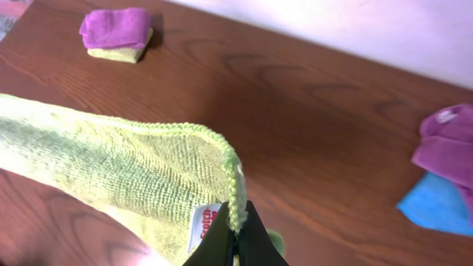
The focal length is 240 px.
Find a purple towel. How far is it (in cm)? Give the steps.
Position in the image: (114, 29)
Edge pixels: (80, 28), (149, 28)
Span in pixels = 149 - 80 = 69 px
Actual span ≈ 16.3 cm
Depth = focal length * actual span / span in pixels = 240 * 16.3 / 69 = 56.7 cm
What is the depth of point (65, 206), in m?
0.522
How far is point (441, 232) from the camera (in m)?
0.370
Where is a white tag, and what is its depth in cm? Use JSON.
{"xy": [446, 115], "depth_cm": 40.6}
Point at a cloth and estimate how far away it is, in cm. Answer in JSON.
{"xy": [123, 55], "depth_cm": 57.7}
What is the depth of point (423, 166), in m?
0.392
